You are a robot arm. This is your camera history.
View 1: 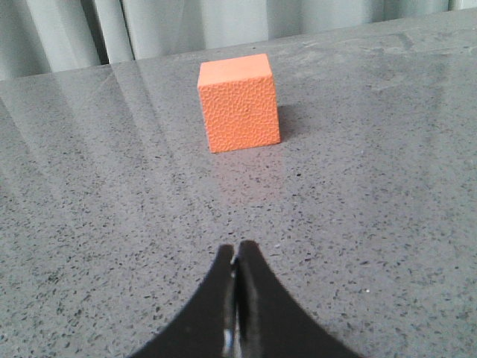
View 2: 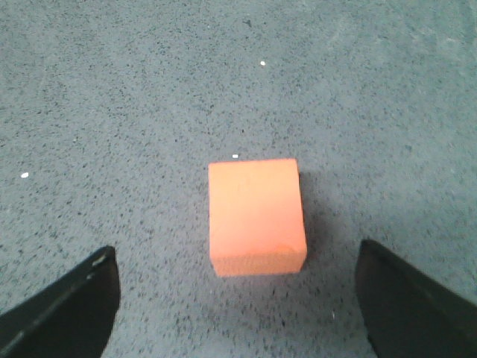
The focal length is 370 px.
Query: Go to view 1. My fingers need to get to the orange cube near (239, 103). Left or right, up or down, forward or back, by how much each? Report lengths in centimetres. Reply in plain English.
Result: 0.2 cm to the left, 1.9 cm up and 19.2 cm forward in the hand's frame.
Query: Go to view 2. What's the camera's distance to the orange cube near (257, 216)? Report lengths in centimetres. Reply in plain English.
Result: Its depth is about 22.9 cm.
